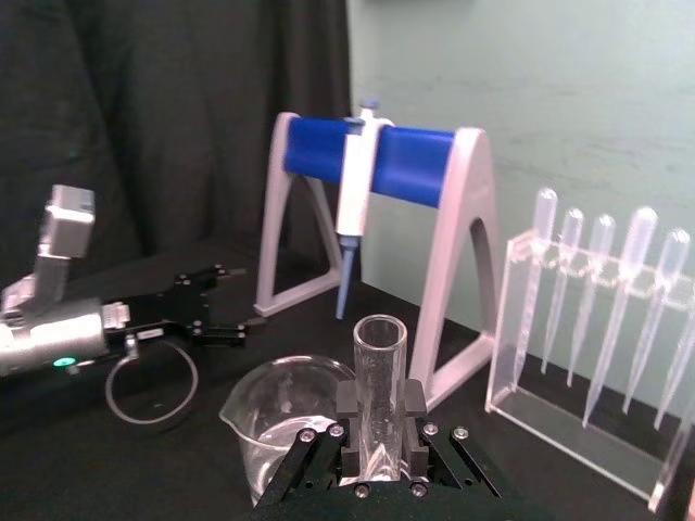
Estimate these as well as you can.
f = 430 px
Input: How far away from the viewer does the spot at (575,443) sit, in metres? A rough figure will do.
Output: 0.40 metres
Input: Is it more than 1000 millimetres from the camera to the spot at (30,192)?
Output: no
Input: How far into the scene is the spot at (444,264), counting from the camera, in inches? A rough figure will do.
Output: 15 inches
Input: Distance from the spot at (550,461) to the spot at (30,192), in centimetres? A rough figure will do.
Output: 80 centimetres
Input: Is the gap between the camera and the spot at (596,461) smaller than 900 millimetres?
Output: yes
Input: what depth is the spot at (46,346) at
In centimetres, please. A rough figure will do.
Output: 37 centimetres
